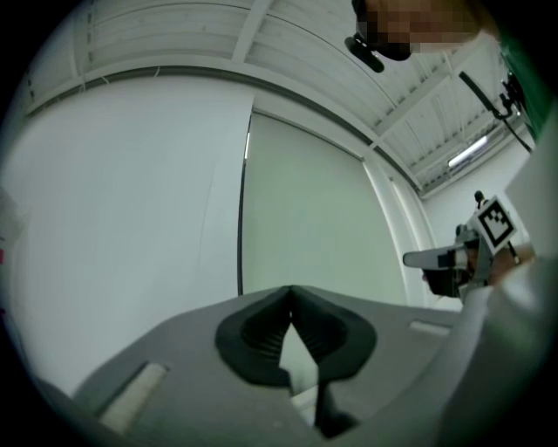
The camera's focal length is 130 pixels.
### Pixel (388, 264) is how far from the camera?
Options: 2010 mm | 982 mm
982 mm

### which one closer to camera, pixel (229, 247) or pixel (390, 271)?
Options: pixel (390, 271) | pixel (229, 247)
pixel (229, 247)

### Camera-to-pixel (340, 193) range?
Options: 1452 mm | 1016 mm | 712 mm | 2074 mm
1016 mm

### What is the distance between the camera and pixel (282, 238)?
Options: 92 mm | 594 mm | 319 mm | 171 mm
594 mm

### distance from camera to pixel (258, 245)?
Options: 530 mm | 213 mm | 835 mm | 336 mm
530 mm

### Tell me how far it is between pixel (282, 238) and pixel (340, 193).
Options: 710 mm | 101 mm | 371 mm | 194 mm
710 mm

